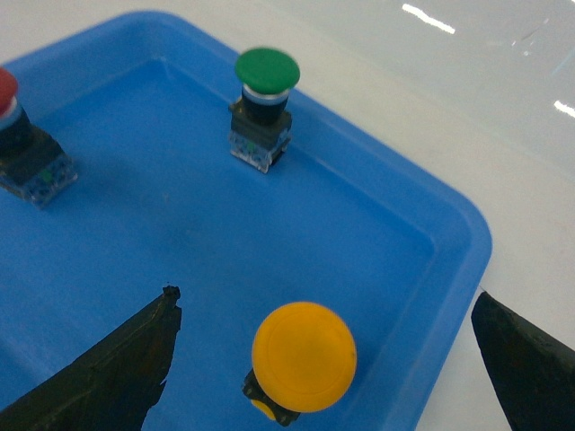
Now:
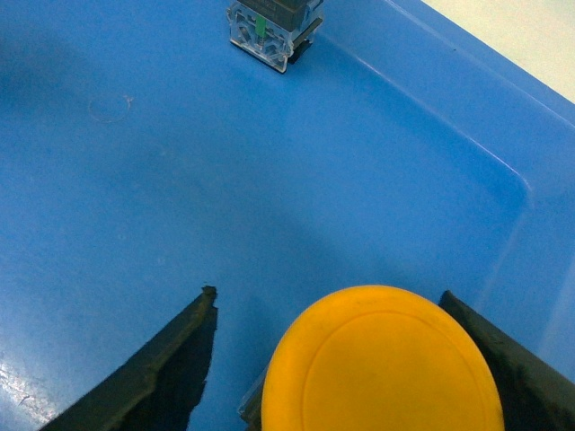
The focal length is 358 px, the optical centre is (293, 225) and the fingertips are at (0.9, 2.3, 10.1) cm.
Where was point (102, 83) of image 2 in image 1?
[149, 187]
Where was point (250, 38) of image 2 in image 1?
[243, 151]
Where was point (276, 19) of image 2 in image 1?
[259, 144]
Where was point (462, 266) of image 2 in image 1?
[390, 289]
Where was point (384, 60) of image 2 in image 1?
[332, 160]
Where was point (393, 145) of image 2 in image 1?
[342, 216]
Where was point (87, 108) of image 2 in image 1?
[139, 203]
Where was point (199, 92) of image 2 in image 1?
[212, 189]
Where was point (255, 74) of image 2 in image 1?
[248, 174]
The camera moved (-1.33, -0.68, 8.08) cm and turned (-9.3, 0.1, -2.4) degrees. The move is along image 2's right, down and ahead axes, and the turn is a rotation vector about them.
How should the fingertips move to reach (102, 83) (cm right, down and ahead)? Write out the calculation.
In image 1: (149, 187)
Lens distortion: small
Without the rotation = (149, 187) rotated by (9.3, -0.1, 2.4) degrees = (147, 120)
Disparity in x = 147 - 102 = 45 px
Pixels from centre = 147 - 293 = -146 px
Depth = (focal length * move right - pixels from centre * move ahead) / disparity = (358 * (-1.33) - (-146) * 8.08) / 45 = (-476.14 - (-1179.68)) / 45 = 703.54 / 45 = 15.6 cm
Right of the camera = (x - centre x) * depth / focal length = (102 - 293) * 15.6 / 358 = -8.3 cm
Down from the camera = (y - centre y) * depth / focal length = (83 - 225) * 15.6 / 358 = -6.2 cm
From the fingertips = (right, down, depth) - fingertips = (-8.3, -6.2, 15.6) - (0.9, 2.3, 10.1) = (-9.2, -8.5, 5.5) cm
Between the fingers? no
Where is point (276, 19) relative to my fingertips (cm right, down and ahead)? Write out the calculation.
In image 1: (259, 144)
Lens distortion: small
Without the rotation = (259, 144) rotated by (9.3, -0.1, 2.4) degrees = (261, 79)
Disparity in y = 79 - 19 = 60 px
Pixels from centre = 79 - 225 = -146 px
Depth = (focal length * move down - pixels from centre * move ahead) / disparity = (358 * (-0.68) - (-146) * 8.08) / 60 = (-243.44 - (-1179.68)) / 60 = 936.24 / 60 = 15.6 cm
Right of the camera = (x - centre x) * depth / focal length = (276 - 293) * 15.6 / 358 = -0.7 cm
Down from the camera = (y - centre y) * depth / focal length = (19 - 225) * 15.6 / 358 = -9.0 cm
From the fingertips = (right, down, depth) - fingertips = (-0.7, -9.0, 15.6) - (0.9, 2.3, 10.1) = (-1.6, -11.3, 5.5) cm
Between the fingers? no
